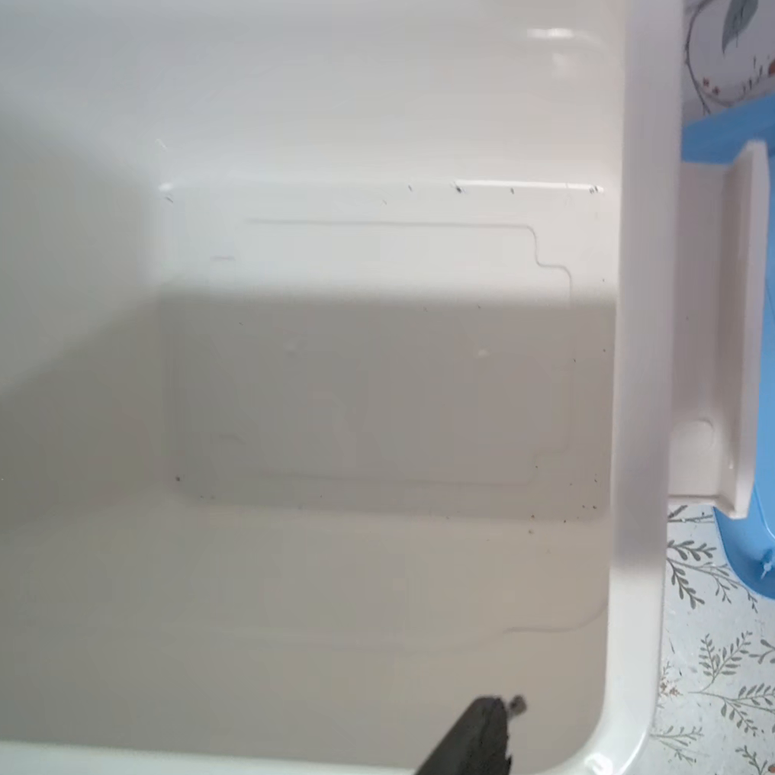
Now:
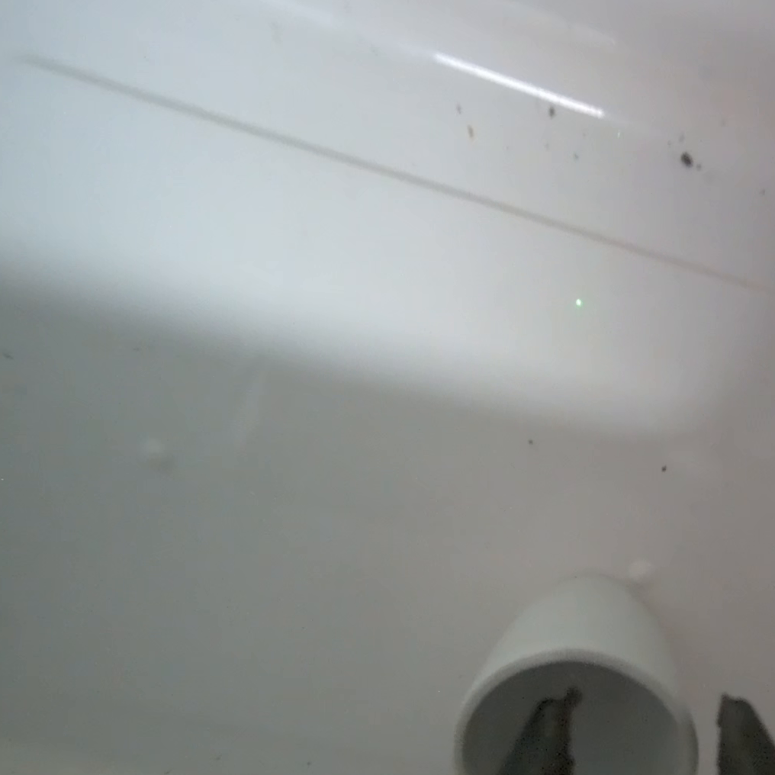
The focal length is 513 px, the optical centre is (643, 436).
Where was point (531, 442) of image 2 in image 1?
[431, 308]
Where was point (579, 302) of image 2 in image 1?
[438, 247]
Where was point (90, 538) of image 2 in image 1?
[274, 391]
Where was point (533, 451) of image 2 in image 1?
[433, 312]
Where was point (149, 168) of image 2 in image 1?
[290, 242]
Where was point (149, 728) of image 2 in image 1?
[298, 482]
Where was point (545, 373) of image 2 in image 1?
[431, 278]
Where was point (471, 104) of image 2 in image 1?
[388, 191]
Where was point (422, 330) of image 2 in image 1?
[384, 273]
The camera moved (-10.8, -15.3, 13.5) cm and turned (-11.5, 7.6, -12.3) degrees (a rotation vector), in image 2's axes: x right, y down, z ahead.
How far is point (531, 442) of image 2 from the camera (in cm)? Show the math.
In image 1: (431, 308)
Lens distortion: small, but non-square pixels can throw off triangulation
Depth by eye ≈ 11.9 cm
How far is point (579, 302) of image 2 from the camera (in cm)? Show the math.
In image 1: (438, 247)
Lens distortion: small, but non-square pixels can throw off triangulation
Depth by eye ≈ 11.1 cm
